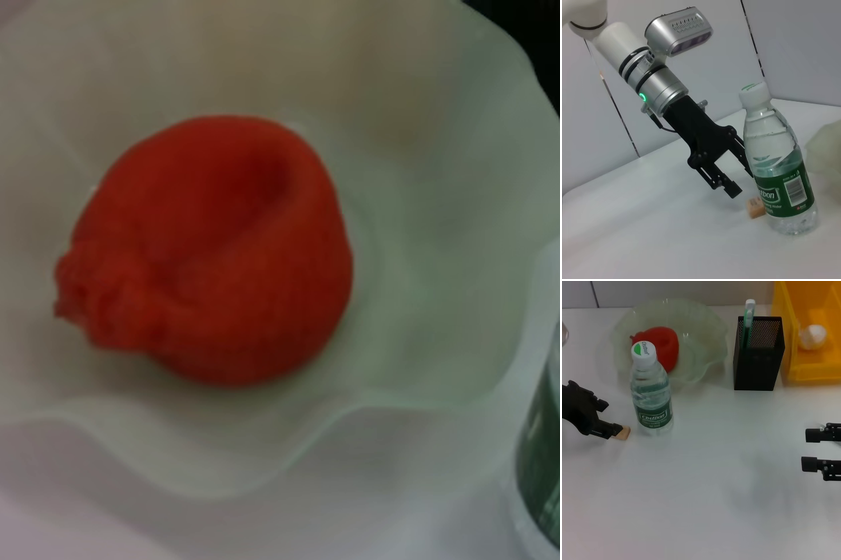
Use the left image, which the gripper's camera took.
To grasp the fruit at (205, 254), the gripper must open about 8.3cm.
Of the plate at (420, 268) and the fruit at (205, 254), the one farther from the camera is the plate.
